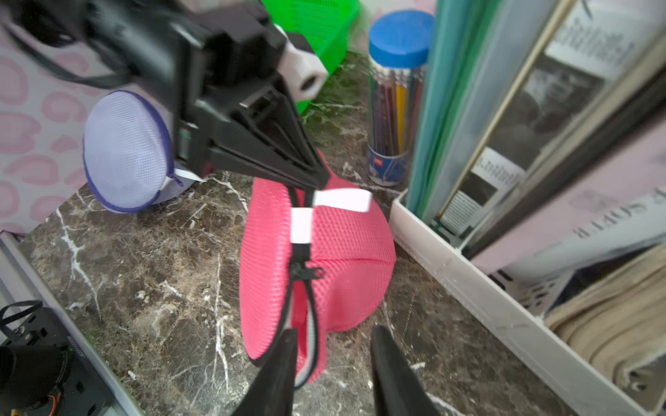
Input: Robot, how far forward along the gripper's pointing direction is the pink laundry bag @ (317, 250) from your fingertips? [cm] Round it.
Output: About 7 centimeters.
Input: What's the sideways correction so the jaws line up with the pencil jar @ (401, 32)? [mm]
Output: Right by 64 millimeters.
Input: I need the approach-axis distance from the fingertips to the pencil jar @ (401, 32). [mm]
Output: About 204 millimeters.
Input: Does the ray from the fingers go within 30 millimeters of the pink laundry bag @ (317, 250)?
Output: Yes.
